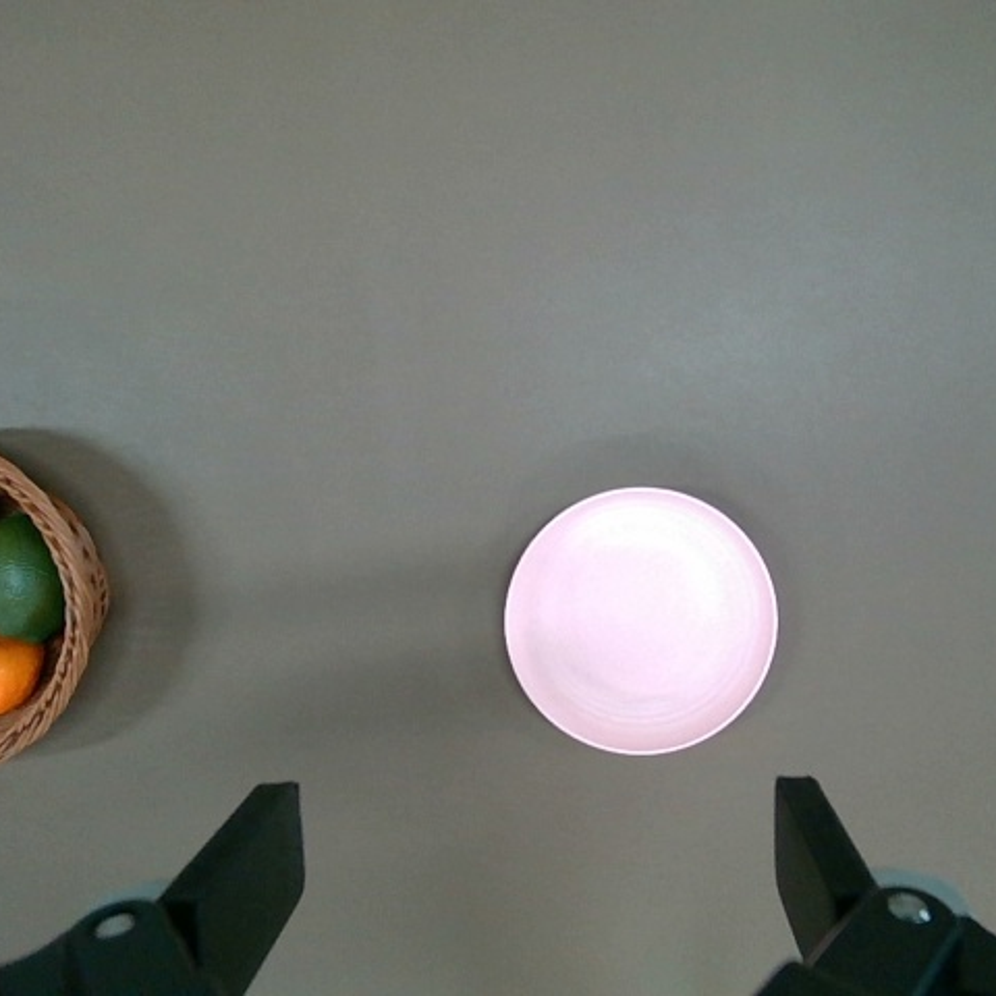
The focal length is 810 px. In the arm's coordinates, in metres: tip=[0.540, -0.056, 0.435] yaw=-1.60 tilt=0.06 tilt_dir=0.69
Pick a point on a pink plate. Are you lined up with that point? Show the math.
Pink plate: pixel (640, 611)
Going straight down, the gripper lands at: (594, 539)
Gap right in the image ≈ 0.034 m
Gap up in the image ≈ -0.054 m
Image right, in the arm's axes = (cos(yaw), sin(yaw)) = (cos(-1.60), sin(-1.60)) = (-0.029, -1.000)
Image up, in the arm's axes = (-sin(yaw), cos(yaw)) = (1.000, -0.029)
Move = gap right × image right + gap up × image up = 0.034 × (-0.029, -1.000) + (-0.054) × (1.000, -0.029) = (-0.055, -0.032) m
Goal = tip + move = (0.540, -0.056) + (-0.055, -0.032) = (0.485, -0.088) m
Distance to move = √((-0.055)² + (-0.032)²) = 0.064 m
Lined up (within 0.02 m)? 0.064 ≥ 0.02, so no
